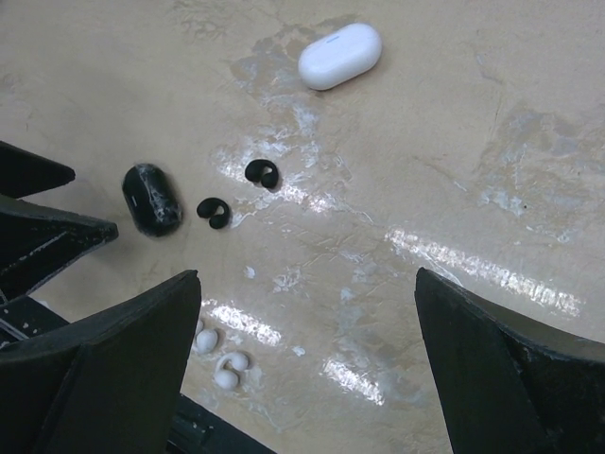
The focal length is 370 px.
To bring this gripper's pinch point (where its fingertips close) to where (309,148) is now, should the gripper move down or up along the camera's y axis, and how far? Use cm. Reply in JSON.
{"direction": "up", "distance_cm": 8.4}

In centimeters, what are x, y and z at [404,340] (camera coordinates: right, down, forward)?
(6.4, 7.4, 25.4)

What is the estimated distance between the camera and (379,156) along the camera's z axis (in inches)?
11.06

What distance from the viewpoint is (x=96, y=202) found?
0.339 meters

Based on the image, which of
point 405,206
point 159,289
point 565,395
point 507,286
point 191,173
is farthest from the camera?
point 191,173

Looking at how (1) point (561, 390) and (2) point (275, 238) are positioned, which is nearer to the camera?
(1) point (561, 390)

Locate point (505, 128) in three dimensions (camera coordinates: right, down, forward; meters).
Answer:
(0.139, -0.074, 0.262)

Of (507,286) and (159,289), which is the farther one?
(507,286)

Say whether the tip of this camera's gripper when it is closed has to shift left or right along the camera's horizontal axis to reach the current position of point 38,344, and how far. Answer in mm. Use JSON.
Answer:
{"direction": "left", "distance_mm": 53}

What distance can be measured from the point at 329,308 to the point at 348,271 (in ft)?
0.098

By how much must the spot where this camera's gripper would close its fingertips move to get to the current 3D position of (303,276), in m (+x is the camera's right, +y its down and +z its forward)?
(-0.003, 0.015, 0.129)

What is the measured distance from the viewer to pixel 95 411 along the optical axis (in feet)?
0.249

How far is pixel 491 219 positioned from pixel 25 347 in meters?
0.258

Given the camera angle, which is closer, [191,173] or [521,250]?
[521,250]

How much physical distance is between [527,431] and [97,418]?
0.288 ft

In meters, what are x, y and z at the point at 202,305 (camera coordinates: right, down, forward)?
(-0.085, 0.058, 0.295)

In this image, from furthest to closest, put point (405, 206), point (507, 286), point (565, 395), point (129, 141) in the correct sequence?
1. point (129, 141)
2. point (405, 206)
3. point (507, 286)
4. point (565, 395)

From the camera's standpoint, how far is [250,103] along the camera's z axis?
317mm

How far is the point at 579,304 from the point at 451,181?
0.112m

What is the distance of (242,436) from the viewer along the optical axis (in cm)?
27.0

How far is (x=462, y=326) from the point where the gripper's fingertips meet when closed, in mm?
65

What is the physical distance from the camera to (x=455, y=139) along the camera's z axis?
269 millimetres

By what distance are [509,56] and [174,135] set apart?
278 mm

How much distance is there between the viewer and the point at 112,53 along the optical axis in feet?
1.206

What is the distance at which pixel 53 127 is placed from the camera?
0.369 metres

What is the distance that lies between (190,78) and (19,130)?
199mm

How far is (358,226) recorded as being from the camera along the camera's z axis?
275 mm
